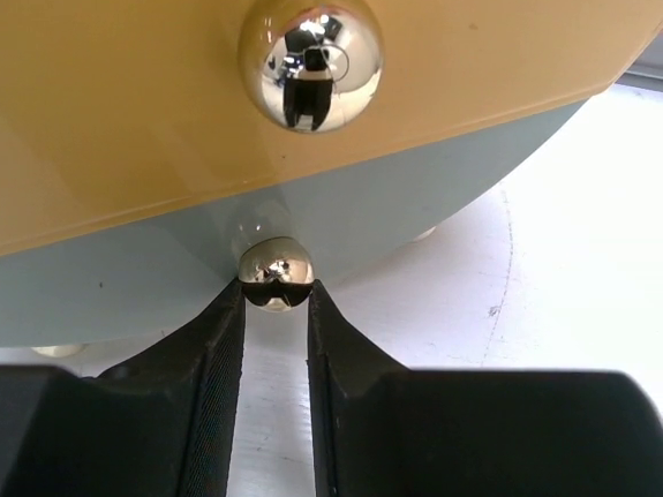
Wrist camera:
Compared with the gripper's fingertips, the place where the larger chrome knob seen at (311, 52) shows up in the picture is higher.
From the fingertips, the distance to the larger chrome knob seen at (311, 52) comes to 4 inches.
